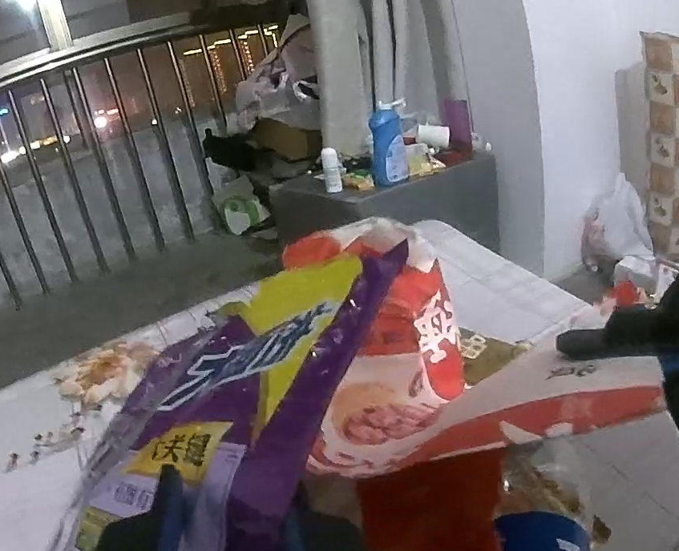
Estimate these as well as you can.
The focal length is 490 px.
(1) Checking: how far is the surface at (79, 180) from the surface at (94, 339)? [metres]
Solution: Best guess: 0.89 metres.
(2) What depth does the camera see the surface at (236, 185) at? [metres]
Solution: Around 2.30 metres.
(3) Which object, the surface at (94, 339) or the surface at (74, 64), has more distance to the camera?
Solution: The farther one is the surface at (74, 64).
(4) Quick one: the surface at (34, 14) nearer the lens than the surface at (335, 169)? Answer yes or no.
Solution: No.
